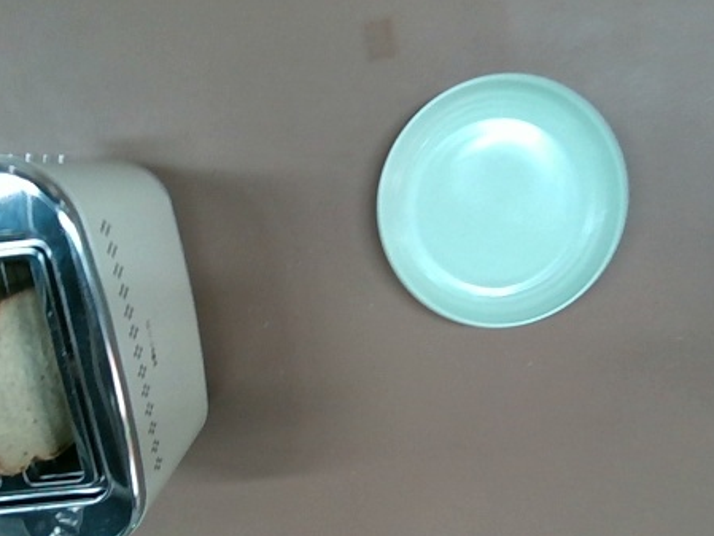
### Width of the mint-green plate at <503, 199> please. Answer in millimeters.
Something like 202 mm.

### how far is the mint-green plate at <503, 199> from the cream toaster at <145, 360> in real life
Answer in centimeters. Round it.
~30 cm

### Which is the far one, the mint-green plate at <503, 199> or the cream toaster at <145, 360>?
I'd go with the mint-green plate.

